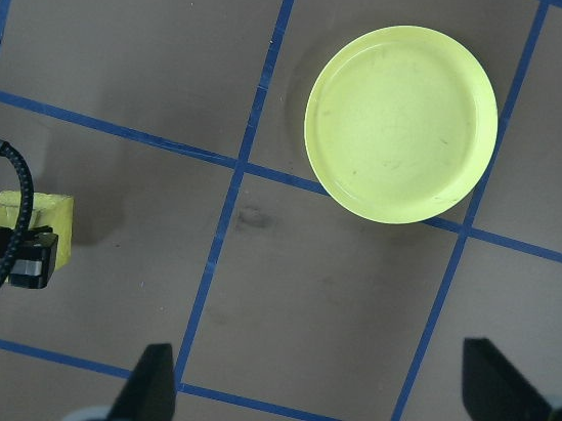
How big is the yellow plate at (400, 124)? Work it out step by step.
True size ~ 18.4 cm
Edges: (401, 27), (401, 222)
Apparent size = 222 - 27 = 195 px
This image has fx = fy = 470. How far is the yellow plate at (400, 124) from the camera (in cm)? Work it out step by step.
Depth = focal length * true size / apparent size = 470 * 18.4 / 195 = 44.3 cm
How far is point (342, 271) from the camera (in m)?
0.48
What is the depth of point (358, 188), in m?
0.46
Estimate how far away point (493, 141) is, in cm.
45.4
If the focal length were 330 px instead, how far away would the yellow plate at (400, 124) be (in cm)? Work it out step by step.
Depth = focal length * true size / apparent size = 330 * 18.4 / 195 = 31.1 cm
